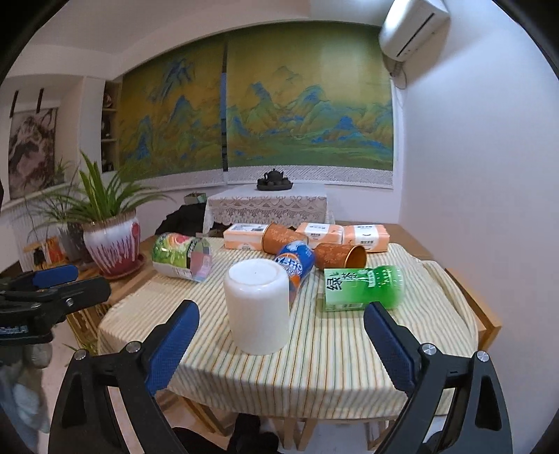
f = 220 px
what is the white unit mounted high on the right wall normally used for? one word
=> cooling
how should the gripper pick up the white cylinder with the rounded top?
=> Close the jaws gently around its sides at mid-height and lift it straight up.
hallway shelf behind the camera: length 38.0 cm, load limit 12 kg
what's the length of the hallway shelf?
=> The hallway shelf is 38.0 cm long.
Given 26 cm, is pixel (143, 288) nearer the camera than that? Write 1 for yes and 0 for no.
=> 0
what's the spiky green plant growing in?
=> a red and white pot
